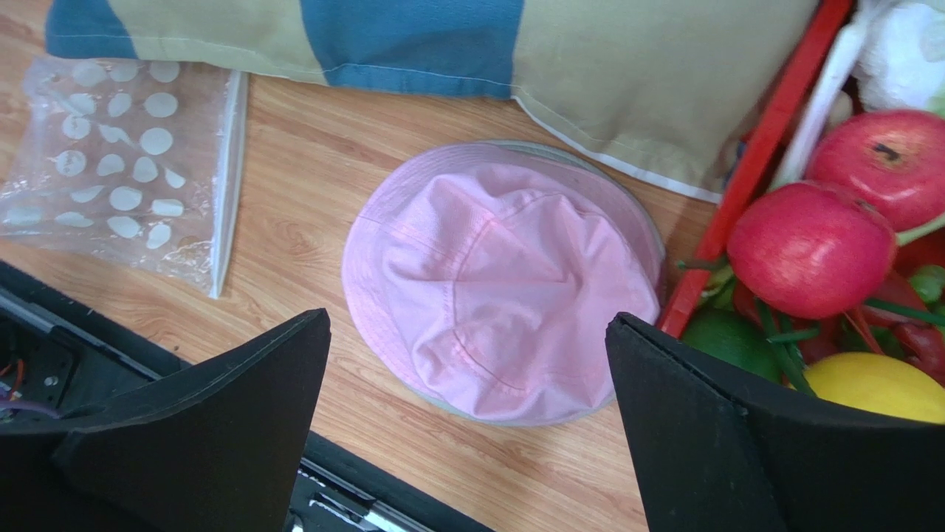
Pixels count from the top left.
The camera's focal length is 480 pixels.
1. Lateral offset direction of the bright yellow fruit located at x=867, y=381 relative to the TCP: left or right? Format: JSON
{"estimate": "right"}
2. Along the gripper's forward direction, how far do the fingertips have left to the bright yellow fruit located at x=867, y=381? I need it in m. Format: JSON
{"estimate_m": 0.026}
